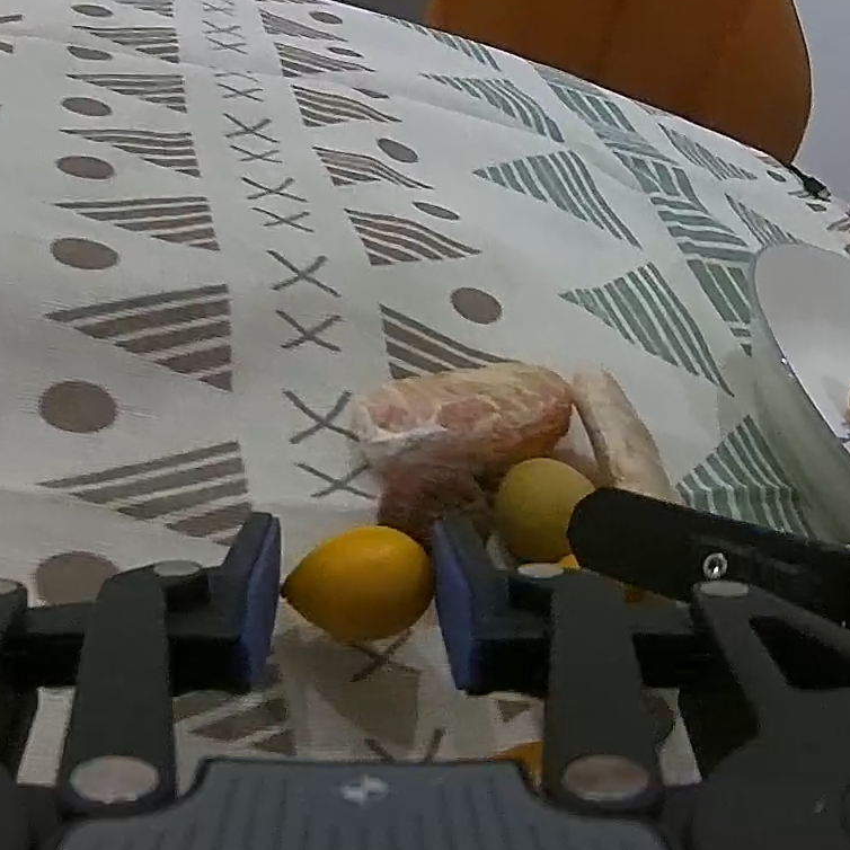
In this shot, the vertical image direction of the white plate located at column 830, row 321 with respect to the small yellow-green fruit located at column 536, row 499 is up.
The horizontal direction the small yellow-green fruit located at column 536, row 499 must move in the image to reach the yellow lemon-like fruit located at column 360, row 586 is left.
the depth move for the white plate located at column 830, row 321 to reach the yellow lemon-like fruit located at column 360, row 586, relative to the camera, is closer
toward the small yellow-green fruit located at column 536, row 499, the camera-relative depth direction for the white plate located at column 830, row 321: closer
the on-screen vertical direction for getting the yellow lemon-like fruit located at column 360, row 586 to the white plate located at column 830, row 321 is up
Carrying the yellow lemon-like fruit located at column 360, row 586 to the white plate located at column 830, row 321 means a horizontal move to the right in the frame.
